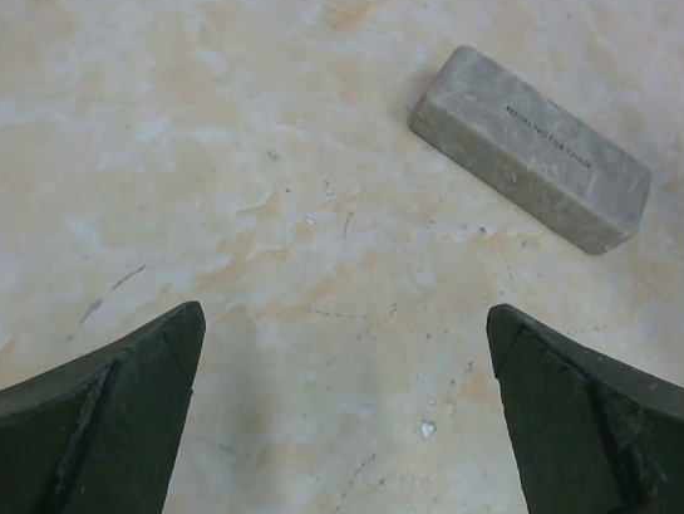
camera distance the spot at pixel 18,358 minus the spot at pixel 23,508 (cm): 14.7
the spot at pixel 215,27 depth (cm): 31.7
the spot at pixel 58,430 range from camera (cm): 7.6
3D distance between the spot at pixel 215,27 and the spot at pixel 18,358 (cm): 22.8
